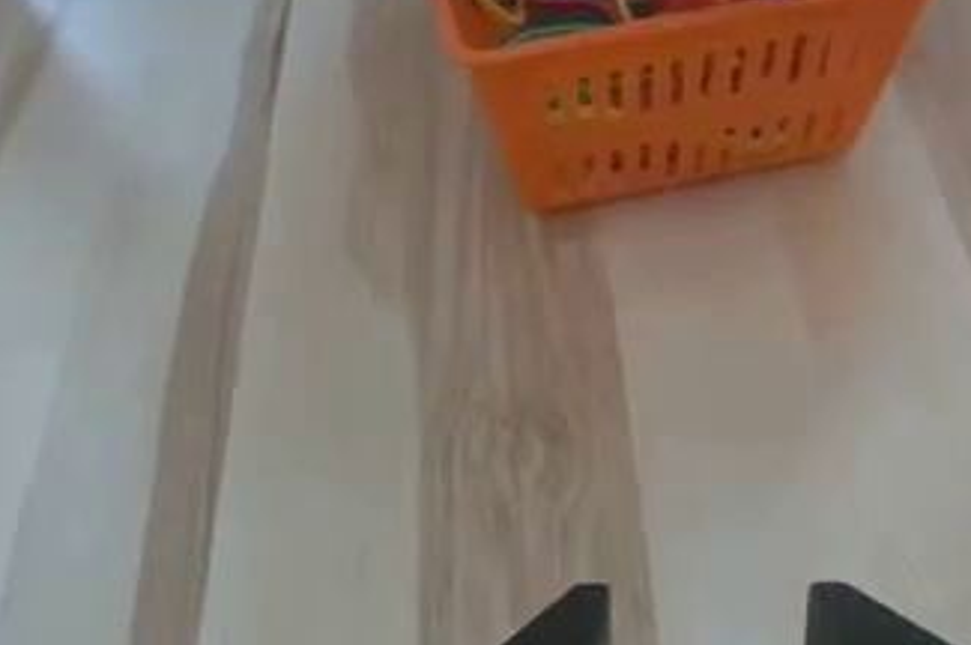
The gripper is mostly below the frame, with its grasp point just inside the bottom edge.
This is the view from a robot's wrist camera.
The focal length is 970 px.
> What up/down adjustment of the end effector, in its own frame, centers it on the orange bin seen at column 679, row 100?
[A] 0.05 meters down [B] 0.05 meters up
B
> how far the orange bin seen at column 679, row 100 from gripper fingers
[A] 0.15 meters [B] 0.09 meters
A
